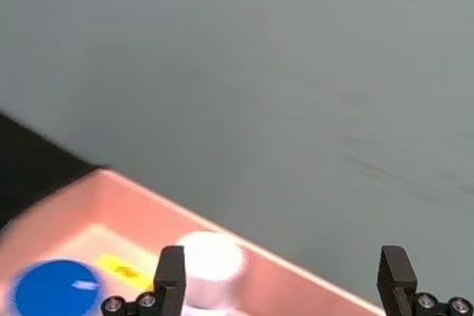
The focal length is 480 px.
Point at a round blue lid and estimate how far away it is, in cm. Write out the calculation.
Location: (58, 293)
Edges: (11, 293), (102, 293)
Span in the image = 102 − 11 = 91 px
Physical span ≈ 4.7 cm
Distance = focal length × physical span / span in the image = 480 × 4.7 / 91 = 24.8 cm
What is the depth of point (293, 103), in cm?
49.2
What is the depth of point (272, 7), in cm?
47.6
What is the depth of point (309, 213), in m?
0.52
